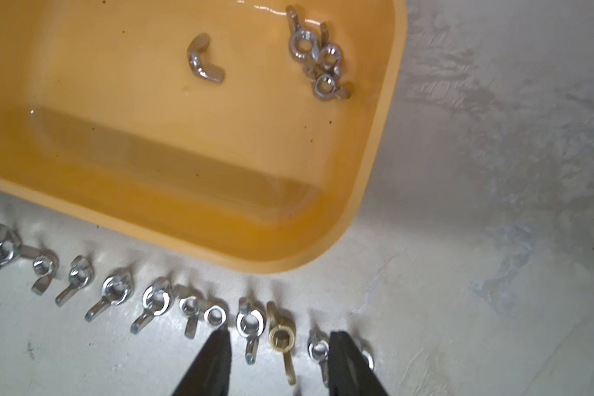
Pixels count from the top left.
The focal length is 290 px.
1. If the gripper is at the image centre, which way, right or left, must it move in the image to reach the lone wing nut at (197,63)?
left
2. Pushed sideways the long way to the frame's border, which border does the lone wing nut at (197,63) hit, right or left?
right
3. Which of the lone wing nut at (197,63) or the brass wing nut at (278,339) leaves more empty space between itself and the top of the image?
the brass wing nut
